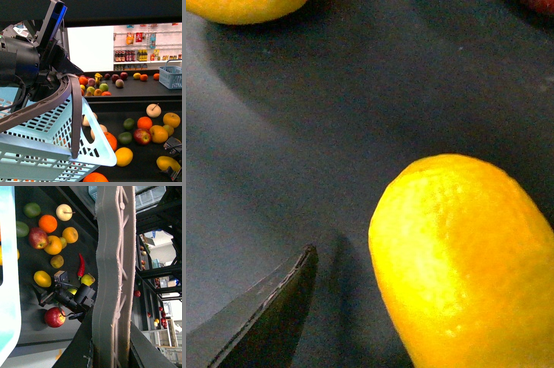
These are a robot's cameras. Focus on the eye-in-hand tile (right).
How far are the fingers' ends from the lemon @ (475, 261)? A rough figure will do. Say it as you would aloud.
Three centimetres
